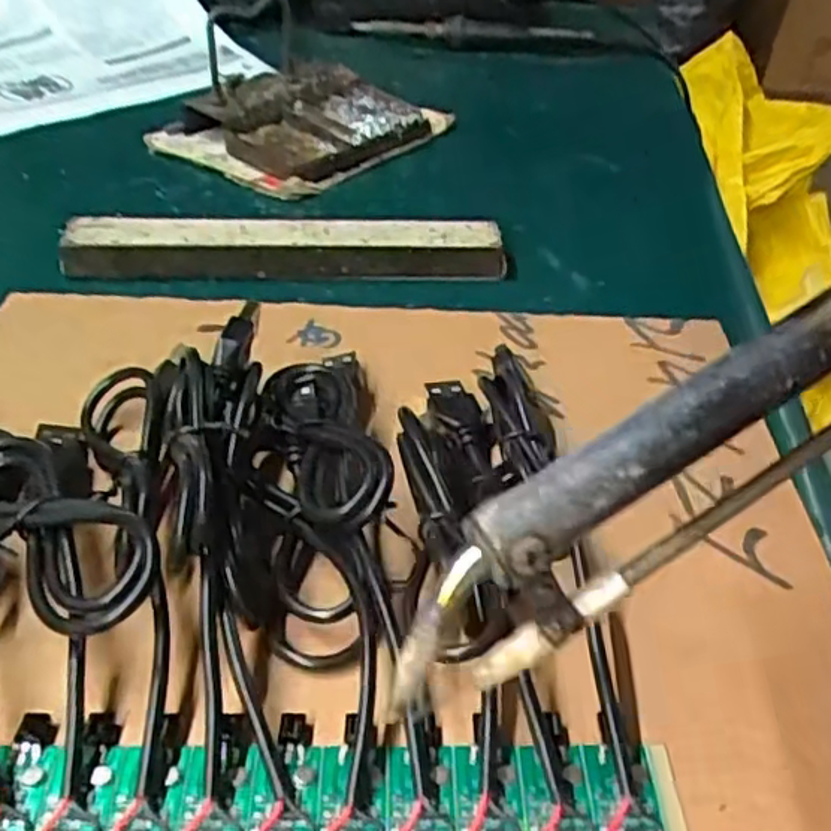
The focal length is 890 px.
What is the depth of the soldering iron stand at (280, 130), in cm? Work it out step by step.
Opposite edges: (143, 138), (453, 115)
Physical span ≈ 18.3 cm
Span in pixels = √((453 - 143)² + (138 - 115)²) = 311 px
Depth = focal length · physical span / span in pixels = 890 · 18.3 / 311 = 52.4 cm
